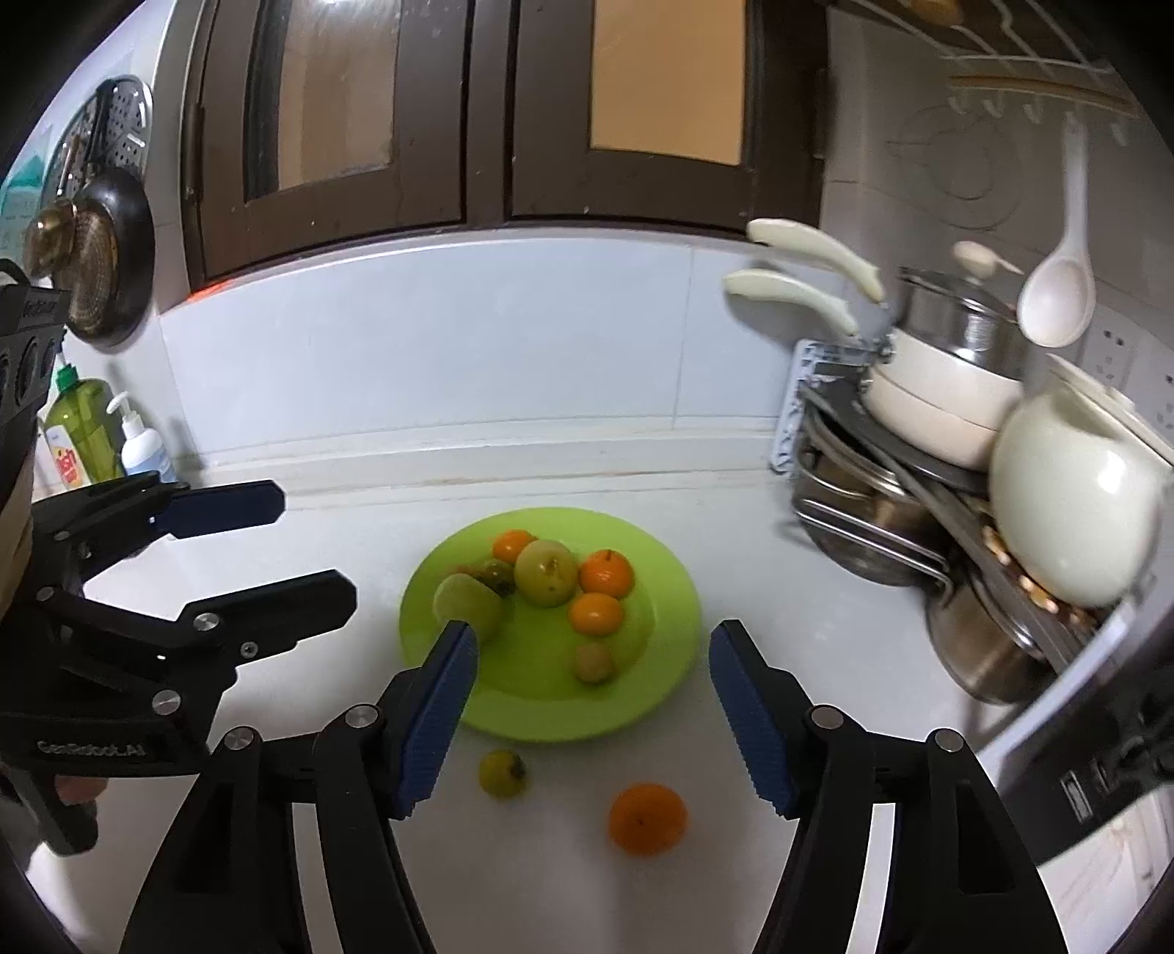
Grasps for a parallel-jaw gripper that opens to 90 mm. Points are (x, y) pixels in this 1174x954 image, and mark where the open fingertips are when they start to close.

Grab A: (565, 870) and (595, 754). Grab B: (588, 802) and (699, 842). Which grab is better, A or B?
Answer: B

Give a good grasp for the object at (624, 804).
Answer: [[596, 798], [692, 850]]

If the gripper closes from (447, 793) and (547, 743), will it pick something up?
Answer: No

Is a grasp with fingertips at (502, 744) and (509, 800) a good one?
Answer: No

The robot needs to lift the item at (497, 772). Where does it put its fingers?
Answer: [[464, 774], [543, 782]]

